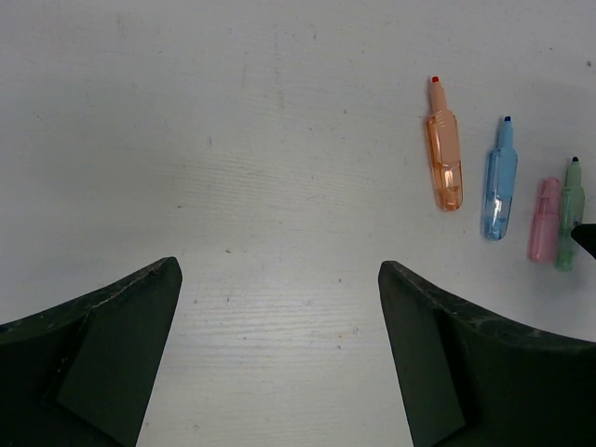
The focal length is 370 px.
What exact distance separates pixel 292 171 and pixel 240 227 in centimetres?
6.0

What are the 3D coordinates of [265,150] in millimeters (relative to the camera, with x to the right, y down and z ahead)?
(-19, -58, 279)

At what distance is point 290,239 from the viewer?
28.6 centimetres

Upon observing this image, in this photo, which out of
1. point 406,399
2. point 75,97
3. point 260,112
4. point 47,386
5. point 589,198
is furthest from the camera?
point 589,198

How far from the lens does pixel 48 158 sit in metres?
0.235

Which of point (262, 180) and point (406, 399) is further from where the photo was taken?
point (262, 180)

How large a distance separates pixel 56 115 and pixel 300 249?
0.629 ft

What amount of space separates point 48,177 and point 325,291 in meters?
0.213

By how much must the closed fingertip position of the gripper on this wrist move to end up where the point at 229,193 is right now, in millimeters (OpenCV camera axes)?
(-40, -42, 122)

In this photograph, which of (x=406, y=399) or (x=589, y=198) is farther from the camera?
(x=589, y=198)

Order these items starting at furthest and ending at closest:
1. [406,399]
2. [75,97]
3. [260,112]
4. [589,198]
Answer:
[589,198] > [260,112] > [75,97] > [406,399]

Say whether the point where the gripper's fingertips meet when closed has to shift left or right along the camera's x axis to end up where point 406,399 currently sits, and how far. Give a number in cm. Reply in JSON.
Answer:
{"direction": "right", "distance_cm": 4.2}

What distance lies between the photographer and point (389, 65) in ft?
1.016

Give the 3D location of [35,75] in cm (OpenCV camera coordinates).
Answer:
(-16.4, -9.7, 23.2)

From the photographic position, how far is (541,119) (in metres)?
0.364

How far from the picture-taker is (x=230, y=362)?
27.4 cm

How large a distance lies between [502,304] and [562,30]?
0.286 m

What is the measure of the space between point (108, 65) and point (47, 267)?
0.140 metres

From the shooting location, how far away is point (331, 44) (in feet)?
0.962

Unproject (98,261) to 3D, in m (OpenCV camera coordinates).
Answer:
(-0.130, 0.023, 0.246)

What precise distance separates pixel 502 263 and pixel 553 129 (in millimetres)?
149

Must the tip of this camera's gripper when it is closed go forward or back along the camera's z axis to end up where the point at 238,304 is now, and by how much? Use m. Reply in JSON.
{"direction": "forward", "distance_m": 0.126}

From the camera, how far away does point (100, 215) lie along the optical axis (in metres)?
0.245

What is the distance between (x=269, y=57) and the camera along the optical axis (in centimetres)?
27.8

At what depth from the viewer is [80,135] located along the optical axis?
240 mm

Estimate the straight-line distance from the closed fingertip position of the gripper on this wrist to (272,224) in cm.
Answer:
13.4

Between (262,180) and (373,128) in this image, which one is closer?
(262,180)
